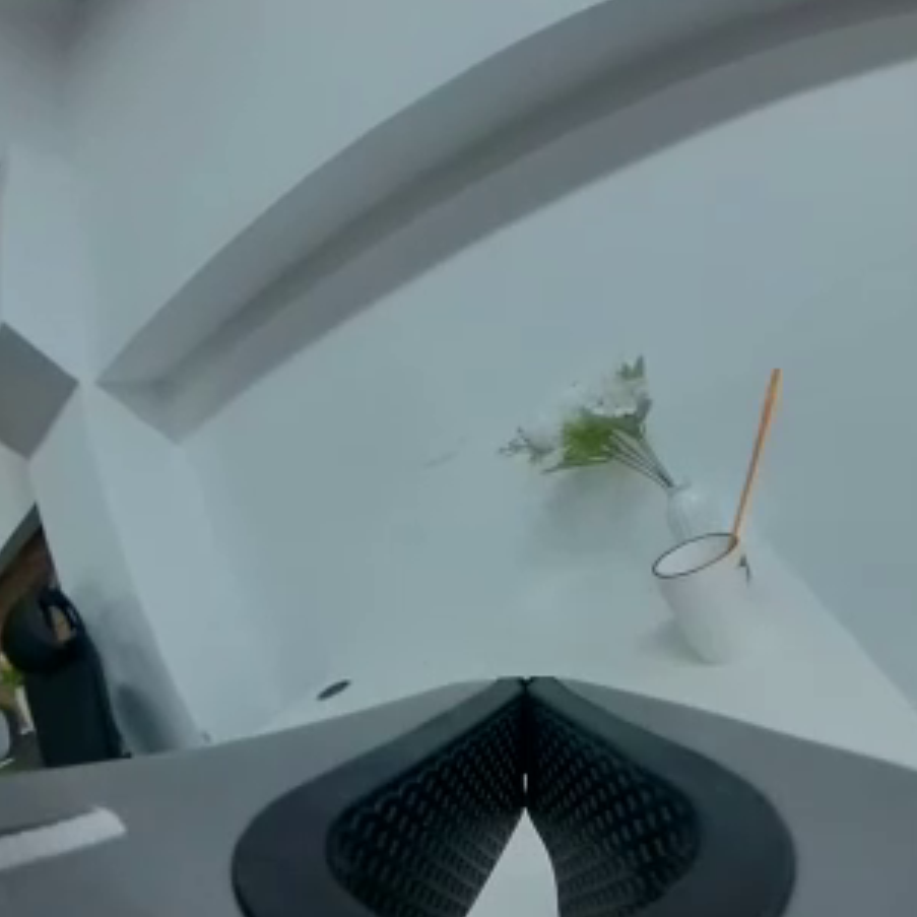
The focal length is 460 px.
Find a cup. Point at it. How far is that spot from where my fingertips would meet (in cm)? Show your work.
Where the fingertips would meet: at (496, 676), depth ≈ 10.7 cm
Cup: at (708, 571), depth ≈ 34.0 cm
Forward = object depth - fingertip depth = 34.0 - 10.7 = 23.3 cm
Right of the fingertips ≈ 15.0 cm
Down from the fingertips ≈ 3.4 cm
Total distance = √(forward² + right² + down²) = √(23.3² + 15.0² + 3.4²) = 27.9 cm
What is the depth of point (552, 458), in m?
0.647
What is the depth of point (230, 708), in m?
0.736
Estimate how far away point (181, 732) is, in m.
0.675
